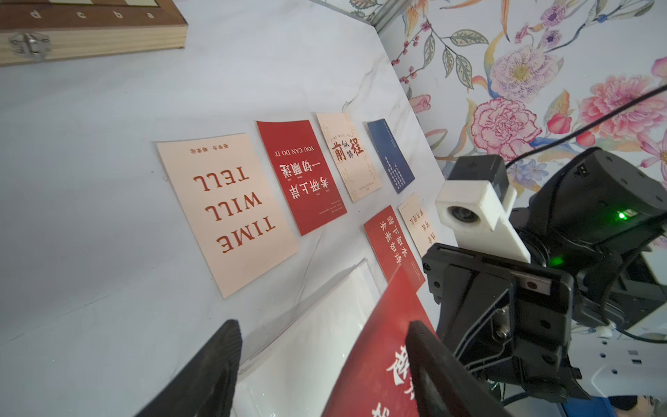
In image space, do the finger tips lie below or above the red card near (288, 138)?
below
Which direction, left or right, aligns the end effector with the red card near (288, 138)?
left
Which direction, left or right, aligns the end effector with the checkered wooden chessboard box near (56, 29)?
left
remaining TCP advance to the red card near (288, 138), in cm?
25.9 centimetres
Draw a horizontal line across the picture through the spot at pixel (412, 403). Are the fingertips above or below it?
above
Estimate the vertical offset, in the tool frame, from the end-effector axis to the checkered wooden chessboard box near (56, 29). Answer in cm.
up by 11.7 centimetres
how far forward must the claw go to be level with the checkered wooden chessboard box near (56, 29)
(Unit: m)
0.142 metres
